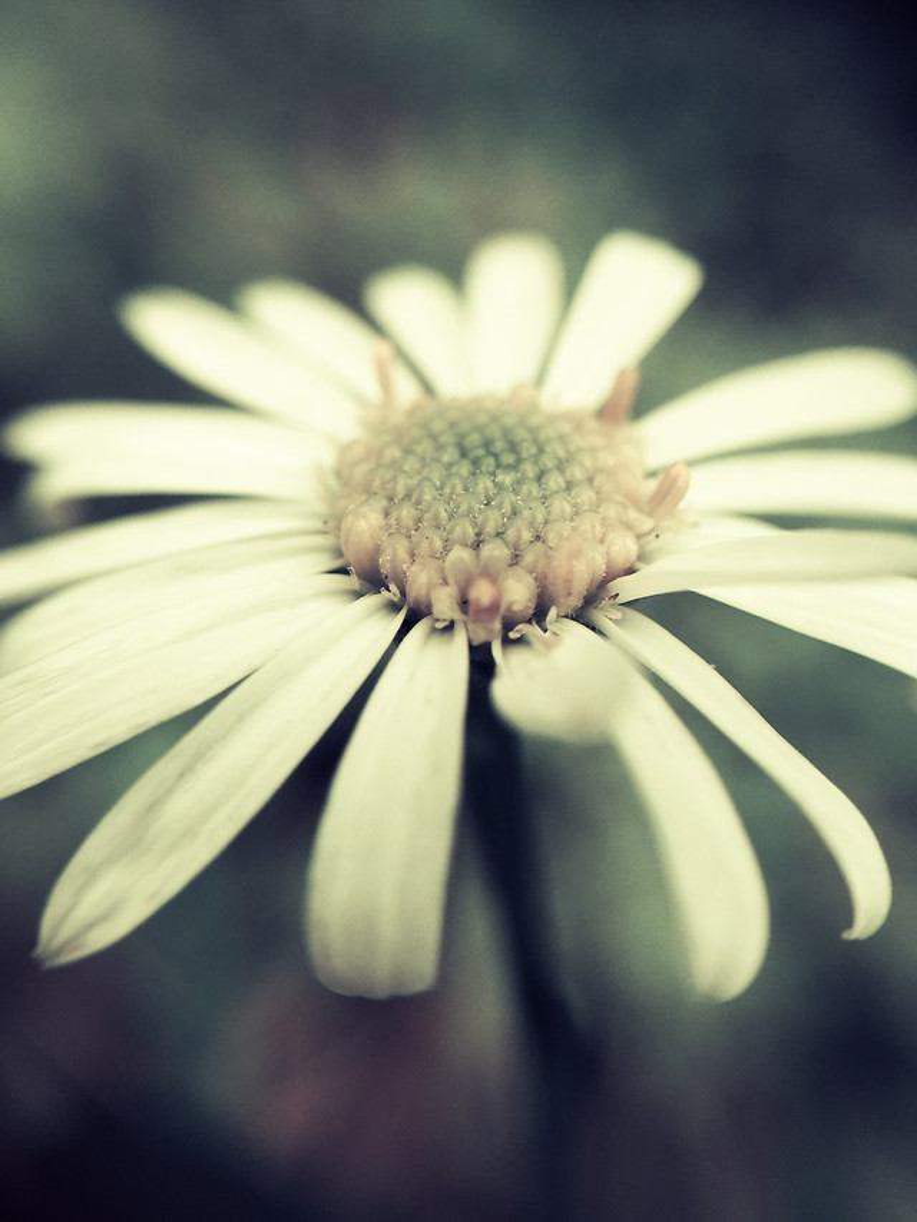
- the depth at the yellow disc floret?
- That's 1.7 inches.
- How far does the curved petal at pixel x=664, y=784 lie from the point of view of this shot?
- Estimated at 1.3 inches.
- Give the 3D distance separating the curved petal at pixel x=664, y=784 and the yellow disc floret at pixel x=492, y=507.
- ~0.5 inches
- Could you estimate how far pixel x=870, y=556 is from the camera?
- Estimated at 1.3 inches.
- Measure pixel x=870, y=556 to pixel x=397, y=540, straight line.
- Around 0.6 inches, point to point.
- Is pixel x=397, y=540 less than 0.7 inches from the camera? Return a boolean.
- false
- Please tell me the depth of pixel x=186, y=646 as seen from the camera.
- Roughly 1.6 inches from the viewpoint.
